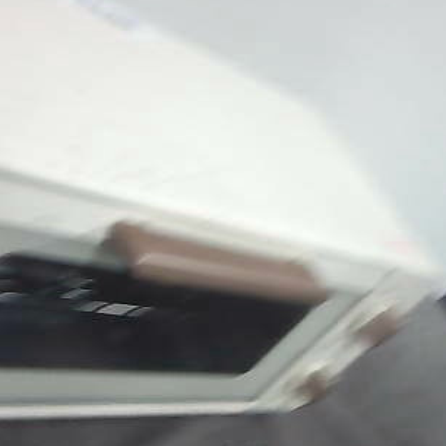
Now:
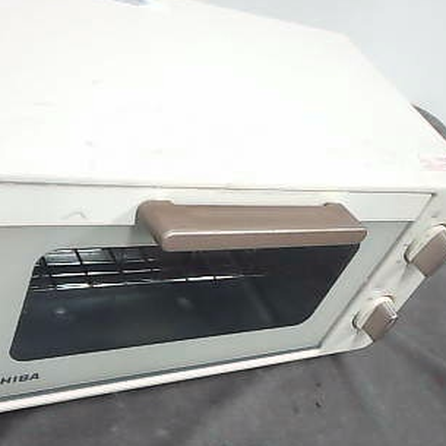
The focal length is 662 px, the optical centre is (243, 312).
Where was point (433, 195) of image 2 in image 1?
[389, 273]
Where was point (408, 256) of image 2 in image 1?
[354, 327]
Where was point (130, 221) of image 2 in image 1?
[97, 239]
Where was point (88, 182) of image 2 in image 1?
[64, 186]
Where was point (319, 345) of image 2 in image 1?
[254, 400]
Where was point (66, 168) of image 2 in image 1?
[44, 168]
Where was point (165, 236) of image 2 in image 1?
[139, 259]
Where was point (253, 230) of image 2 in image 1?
[223, 269]
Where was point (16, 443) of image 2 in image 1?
out of view
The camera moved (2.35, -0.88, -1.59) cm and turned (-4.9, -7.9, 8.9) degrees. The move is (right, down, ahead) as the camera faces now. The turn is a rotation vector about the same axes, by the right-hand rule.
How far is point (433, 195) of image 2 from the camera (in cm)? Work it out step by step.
In image 1: (389, 273)
Lens distortion: small
Corrected for the turn = (389, 273) rotated by (4.9, 7.9, -8.9) degrees = (477, 182)
Disparity in x = 477 - 433 = 44 px
Pixels from centre = 477 - 243 = 234 px
Depth = (focal length * move right - pixels from centre * move ahead) / disparity = (662 * 2.35 - 234 * (-1.59)) / 44 = (1555.7 - (-372.06)) / 44 = 1927.76 / 44 = 43.8 cm
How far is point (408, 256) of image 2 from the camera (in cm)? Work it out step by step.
In image 1: (354, 327)
Lens distortion: small
Corrected for the turn = (354, 327) rotated by (4.9, 7.9, -8.9) degrees = (447, 245)
Disparity in x = 447 - 408 = 39 px
Pixels from centre = 447 - 243 = 204 px
Depth = (focal length * move right - pixels from centre * move ahead) / disparity = (662 * 2.35 - 204 * (-1.59)) / 39 = (1555.7 - (-324.36)) / 39 = 1880.06 / 39 = 48.2 cm
